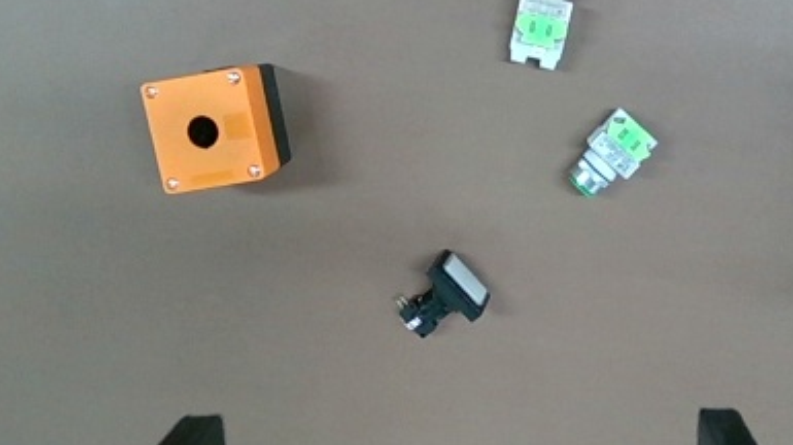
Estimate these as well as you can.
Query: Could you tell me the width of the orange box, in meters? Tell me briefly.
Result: About 0.089 metres across.
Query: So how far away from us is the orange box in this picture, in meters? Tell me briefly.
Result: Roughly 0.532 metres.
